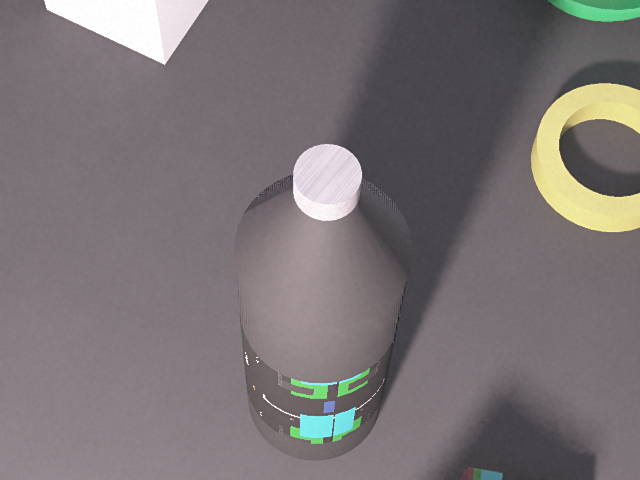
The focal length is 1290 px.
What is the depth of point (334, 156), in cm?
56.6
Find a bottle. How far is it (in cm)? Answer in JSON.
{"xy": [320, 303], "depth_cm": 60.4}
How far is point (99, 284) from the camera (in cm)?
87.4
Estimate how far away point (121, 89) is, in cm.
93.9
